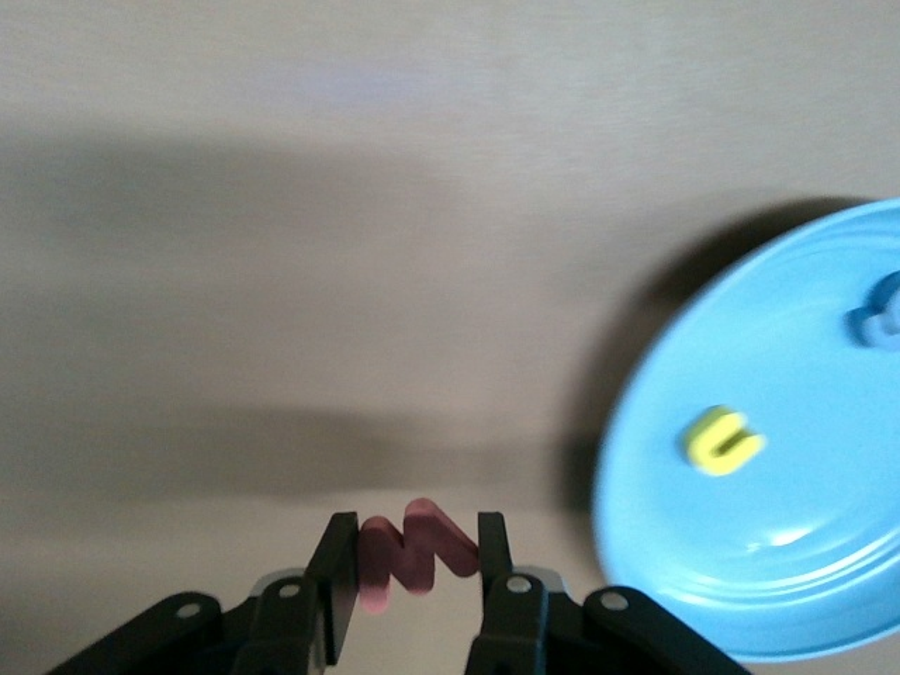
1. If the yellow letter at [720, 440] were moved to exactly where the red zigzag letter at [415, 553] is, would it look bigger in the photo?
yes
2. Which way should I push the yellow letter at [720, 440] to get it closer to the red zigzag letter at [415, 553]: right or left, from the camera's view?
left
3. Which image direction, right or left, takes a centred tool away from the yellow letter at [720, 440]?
left
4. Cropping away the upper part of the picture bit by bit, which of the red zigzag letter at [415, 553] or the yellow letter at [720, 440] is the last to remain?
the red zigzag letter
